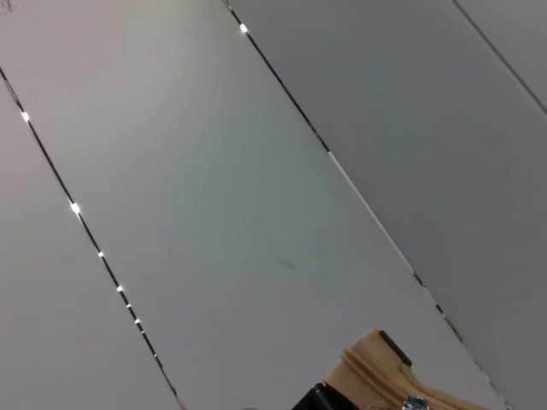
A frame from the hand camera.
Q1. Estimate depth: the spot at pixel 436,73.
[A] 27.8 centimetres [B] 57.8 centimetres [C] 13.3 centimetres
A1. B

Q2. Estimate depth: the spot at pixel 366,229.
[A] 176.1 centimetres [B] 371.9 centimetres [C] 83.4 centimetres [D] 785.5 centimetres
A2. C

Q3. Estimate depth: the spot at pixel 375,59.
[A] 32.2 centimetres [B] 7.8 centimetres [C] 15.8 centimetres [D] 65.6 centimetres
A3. D

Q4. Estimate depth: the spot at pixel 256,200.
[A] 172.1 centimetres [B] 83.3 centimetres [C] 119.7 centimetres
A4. B

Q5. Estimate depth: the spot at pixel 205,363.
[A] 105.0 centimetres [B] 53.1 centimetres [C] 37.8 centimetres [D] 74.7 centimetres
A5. D

